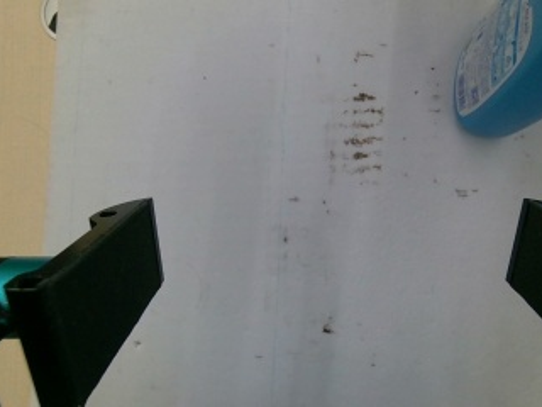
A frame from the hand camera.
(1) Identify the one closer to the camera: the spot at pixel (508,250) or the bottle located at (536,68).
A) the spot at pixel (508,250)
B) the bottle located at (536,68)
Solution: B)
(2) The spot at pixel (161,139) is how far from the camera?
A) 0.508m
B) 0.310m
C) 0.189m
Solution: B)
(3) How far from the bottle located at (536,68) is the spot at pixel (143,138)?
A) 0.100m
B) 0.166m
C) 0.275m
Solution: C)
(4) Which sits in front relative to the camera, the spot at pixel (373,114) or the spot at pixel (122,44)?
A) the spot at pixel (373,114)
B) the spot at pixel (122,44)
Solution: A)
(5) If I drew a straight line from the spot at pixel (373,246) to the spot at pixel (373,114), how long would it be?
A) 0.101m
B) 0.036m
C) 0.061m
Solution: A)
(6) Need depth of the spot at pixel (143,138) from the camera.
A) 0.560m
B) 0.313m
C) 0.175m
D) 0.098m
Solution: B)
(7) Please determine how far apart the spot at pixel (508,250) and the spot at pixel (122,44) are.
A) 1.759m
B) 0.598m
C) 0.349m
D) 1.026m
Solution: C)
